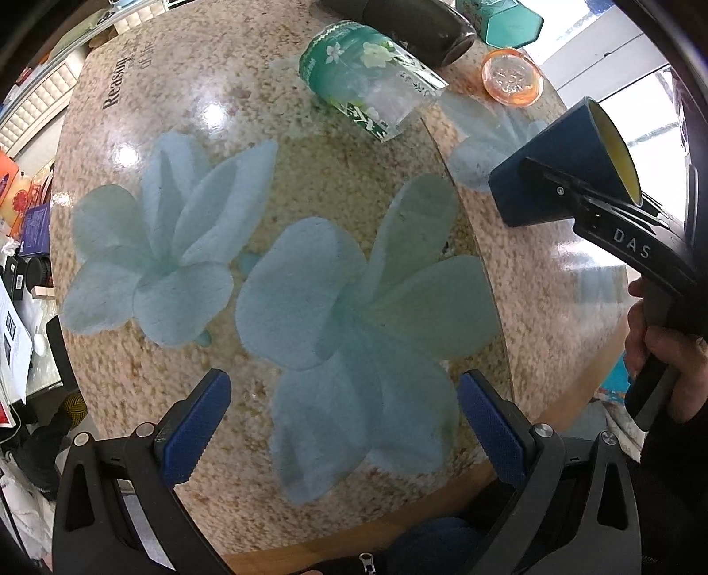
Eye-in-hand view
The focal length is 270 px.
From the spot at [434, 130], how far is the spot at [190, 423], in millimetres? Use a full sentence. The distance of the spot at [434, 130] from the spot at [190, 423] is about 239 mm.
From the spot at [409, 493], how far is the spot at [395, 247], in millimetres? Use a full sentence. The distance of the spot at [409, 493] from the spot at [395, 247] is about 189 mm.
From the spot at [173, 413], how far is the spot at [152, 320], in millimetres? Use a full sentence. The distance of the spot at [173, 413] from the spot at [152, 320] is about 97 mm.
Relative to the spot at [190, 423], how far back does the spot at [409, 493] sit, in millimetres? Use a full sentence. Along the optical axis, the spot at [409, 493] lies beyond the spot at [190, 423] by 99 mm.
